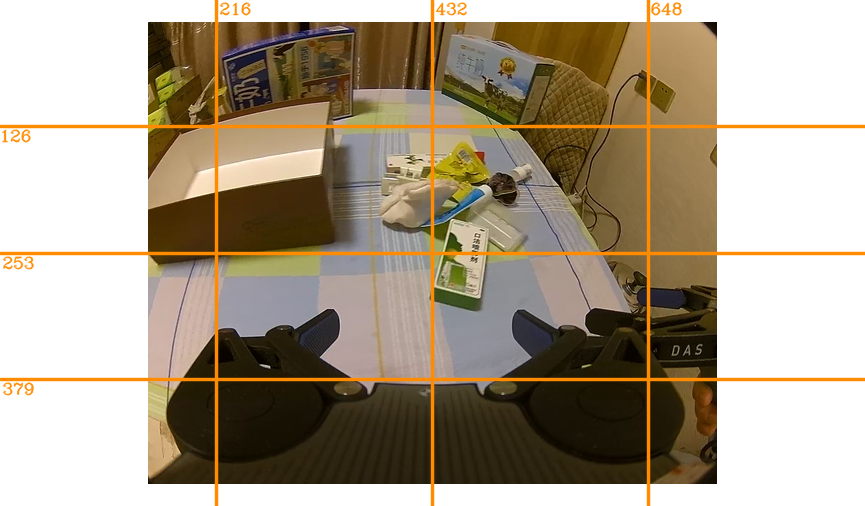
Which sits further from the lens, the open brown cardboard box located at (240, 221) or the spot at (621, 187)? The spot at (621, 187) is further.
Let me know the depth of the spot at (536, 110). Looks like 63.0 cm.
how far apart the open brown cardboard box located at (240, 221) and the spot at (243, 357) Around 27.9 cm.
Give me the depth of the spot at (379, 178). Somewhere near 44.6 cm.
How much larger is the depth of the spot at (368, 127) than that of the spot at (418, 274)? 20.9 cm behind.
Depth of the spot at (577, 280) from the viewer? It's 36.0 cm away.
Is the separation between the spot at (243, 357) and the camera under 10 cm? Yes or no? yes
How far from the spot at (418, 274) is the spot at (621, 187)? I'd say 86.6 cm.
